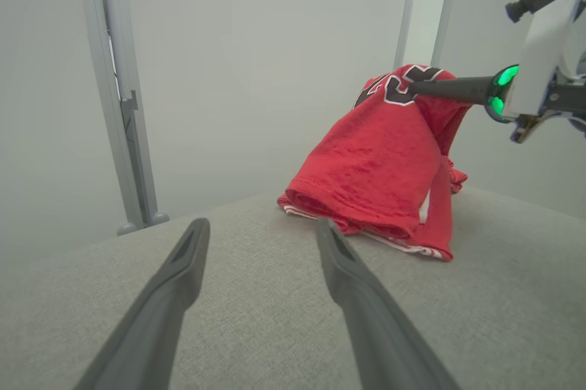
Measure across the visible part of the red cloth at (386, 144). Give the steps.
Real span ≈ 19.7 cm
Endpoints: (364, 231), (408, 65)
Span in pixels = sqrt((408 - 364)^2 + (231 - 65)^2) = 172 px
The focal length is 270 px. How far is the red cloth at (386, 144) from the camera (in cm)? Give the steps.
Depth = focal length * real span / span in pixels = 270 * 19.7 / 172 = 30.9 cm
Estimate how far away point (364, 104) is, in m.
0.310
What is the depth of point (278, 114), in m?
0.693
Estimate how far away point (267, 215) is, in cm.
33.9
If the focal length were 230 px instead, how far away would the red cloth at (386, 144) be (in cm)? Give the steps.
Depth = focal length * real span / span in pixels = 230 * 19.7 / 172 = 26.3 cm
